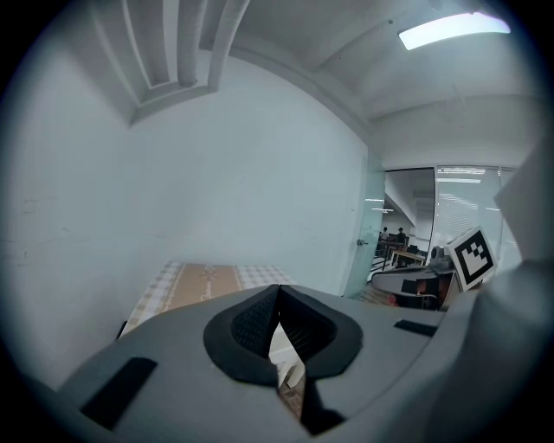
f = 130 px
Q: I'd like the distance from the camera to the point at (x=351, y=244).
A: 1.636 m
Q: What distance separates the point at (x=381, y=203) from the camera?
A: 1.927 m
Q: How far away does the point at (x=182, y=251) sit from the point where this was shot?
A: 0.727 m
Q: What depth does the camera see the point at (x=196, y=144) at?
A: 0.703 m
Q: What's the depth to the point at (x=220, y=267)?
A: 0.759 m
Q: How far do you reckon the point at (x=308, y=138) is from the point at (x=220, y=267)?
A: 1.315 m
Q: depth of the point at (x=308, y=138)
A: 1.106 m
